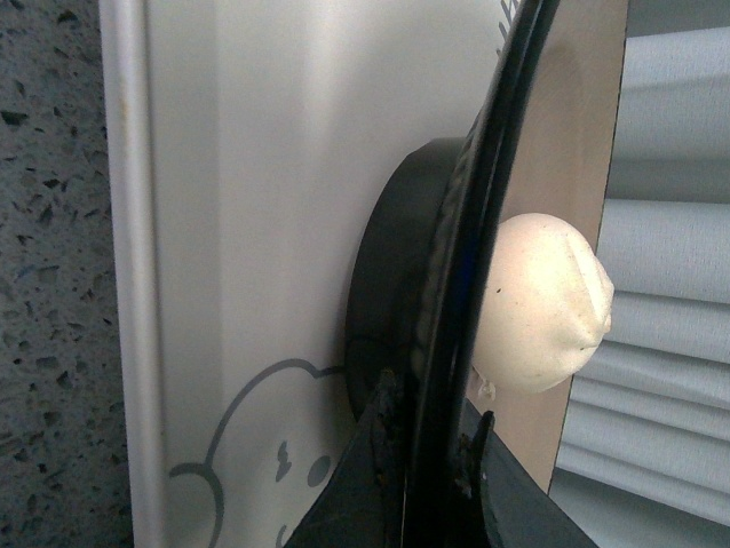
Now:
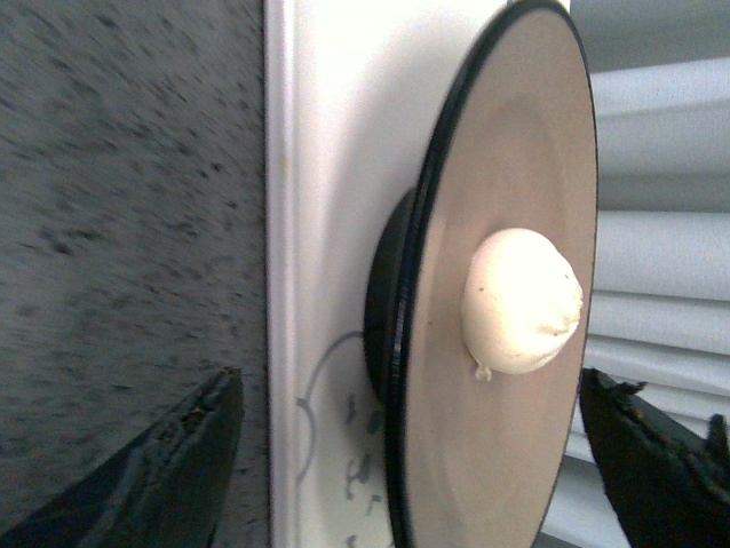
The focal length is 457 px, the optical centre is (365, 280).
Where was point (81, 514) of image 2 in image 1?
on the gripper
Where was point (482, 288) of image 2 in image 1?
moved
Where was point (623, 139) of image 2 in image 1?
[630, 118]
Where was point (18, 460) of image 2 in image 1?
out of view
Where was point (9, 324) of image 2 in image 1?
out of view
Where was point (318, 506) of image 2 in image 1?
out of view
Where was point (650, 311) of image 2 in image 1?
[653, 314]
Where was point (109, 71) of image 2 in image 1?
out of view
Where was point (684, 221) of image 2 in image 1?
[695, 213]
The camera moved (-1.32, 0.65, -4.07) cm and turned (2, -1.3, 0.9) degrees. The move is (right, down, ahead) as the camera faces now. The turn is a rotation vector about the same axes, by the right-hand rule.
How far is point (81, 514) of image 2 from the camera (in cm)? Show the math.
Match in image 1: it moves with the camera, so can't triangulate
Estimated depth ≈ 6.0 cm
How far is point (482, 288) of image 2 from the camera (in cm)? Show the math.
Match in image 1: it moved, so can't triangulate
Estimated depth ≈ 16.1 cm
